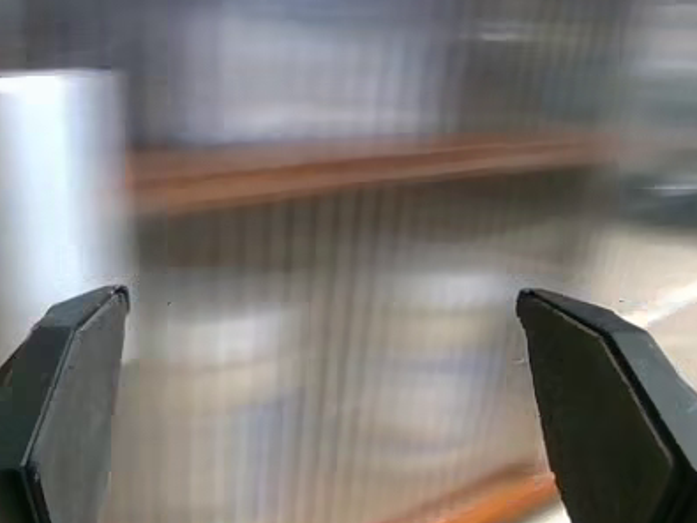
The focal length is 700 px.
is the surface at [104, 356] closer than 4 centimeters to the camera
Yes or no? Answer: No
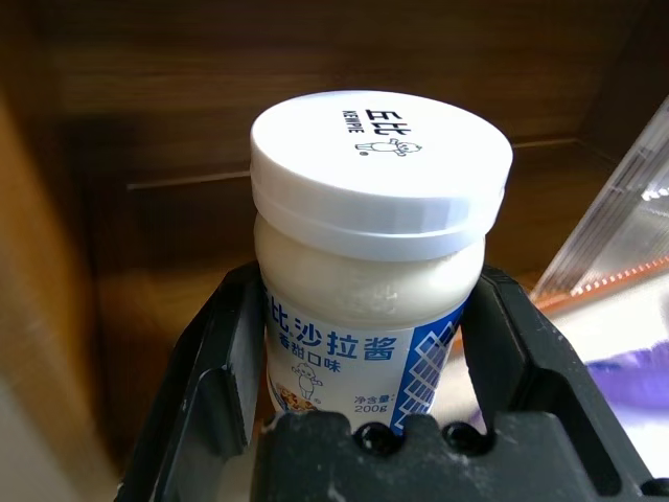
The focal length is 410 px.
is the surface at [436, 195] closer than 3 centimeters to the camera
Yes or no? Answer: No
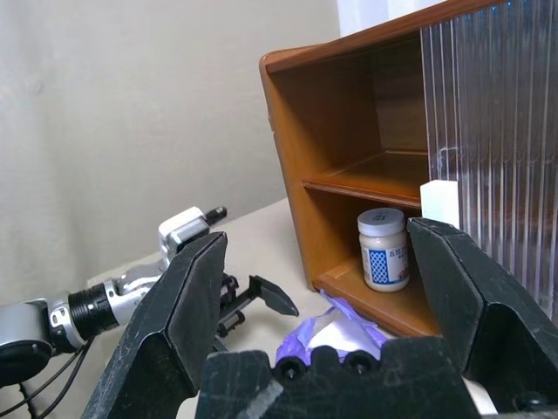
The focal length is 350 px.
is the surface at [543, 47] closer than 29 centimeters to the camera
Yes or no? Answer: Yes
